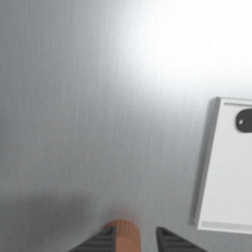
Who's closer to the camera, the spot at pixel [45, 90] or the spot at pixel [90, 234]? the spot at pixel [45, 90]
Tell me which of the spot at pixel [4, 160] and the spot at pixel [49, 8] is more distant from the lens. the spot at pixel [4, 160]
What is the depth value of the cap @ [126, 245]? 0.224m
